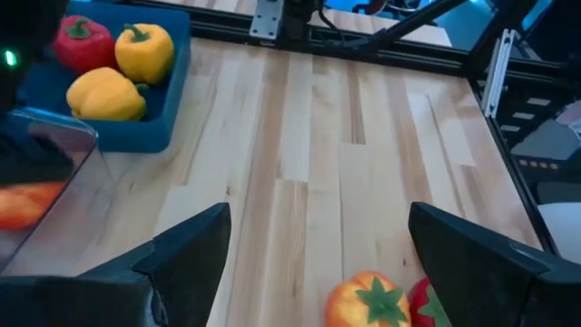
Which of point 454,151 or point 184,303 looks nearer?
point 184,303

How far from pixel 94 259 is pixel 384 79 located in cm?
52.5

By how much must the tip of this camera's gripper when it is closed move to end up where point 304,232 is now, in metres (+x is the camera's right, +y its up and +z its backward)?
(0.003, -0.061, -0.246)

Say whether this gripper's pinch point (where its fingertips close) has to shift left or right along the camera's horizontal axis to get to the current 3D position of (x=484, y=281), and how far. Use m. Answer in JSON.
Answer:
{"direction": "right", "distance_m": 0.036}

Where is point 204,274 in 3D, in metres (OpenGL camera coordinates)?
(-0.025, -0.031, -0.083)

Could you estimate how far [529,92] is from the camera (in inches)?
23.47

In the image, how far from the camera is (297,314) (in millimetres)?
303

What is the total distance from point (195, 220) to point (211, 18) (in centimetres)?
58.1

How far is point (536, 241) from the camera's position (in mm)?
392

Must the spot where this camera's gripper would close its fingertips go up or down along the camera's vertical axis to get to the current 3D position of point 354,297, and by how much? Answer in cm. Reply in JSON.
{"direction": "down", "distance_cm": 9.7}

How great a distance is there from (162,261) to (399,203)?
1.236 ft

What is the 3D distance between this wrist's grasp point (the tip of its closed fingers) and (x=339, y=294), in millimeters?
186

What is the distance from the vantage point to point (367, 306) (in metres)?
0.256

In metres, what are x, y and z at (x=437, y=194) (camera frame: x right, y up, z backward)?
(0.204, -0.040, -0.415)

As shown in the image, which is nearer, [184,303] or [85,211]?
[184,303]

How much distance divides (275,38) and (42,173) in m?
0.449

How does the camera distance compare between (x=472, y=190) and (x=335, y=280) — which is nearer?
(x=335, y=280)

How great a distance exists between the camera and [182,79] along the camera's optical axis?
0.453m

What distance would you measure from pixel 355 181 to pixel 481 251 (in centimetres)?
34.2

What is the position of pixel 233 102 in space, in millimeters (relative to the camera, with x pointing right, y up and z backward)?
(-95, 103, -468)

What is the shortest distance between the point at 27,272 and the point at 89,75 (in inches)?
9.25

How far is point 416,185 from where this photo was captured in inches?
16.50

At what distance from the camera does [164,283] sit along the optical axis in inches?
2.50

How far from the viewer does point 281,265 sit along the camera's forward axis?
1.082ft

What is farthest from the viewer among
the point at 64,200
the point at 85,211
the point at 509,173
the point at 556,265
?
the point at 509,173

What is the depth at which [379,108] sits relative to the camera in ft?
1.659

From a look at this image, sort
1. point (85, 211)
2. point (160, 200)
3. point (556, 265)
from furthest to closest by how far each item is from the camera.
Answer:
point (160, 200) > point (85, 211) > point (556, 265)
